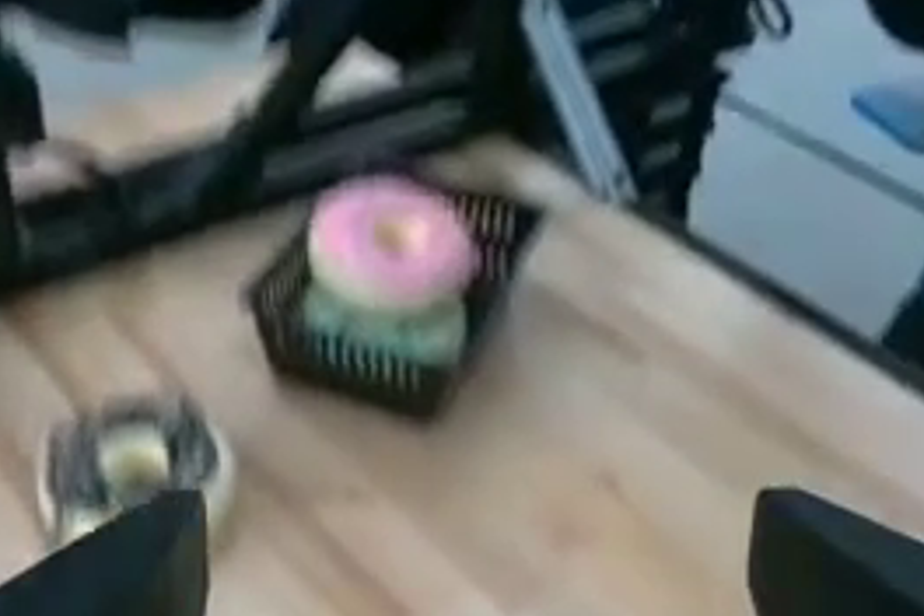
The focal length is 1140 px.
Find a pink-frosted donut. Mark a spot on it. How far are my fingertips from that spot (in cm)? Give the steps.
Where the fingertips would meet: pixel (489, 530), depth ≈ 11.0 cm
Pink-frosted donut: pixel (386, 239), depth ≈ 55.9 cm
Ahead = object depth - fingertip depth = 55.9 - 11.0 = 44.9 cm
Right of the fingertips ≈ -0.9 cm
Down from the fingertips ≈ -6.5 cm
Distance = √(ahead² + right² + down²) = √(44.9² + (-0.9)² + (-6.5)²) = 45.4 cm
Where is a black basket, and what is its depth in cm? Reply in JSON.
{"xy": [316, 358], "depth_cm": 54.6}
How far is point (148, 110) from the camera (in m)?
0.760
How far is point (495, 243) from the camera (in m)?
0.599
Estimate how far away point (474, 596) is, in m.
0.473
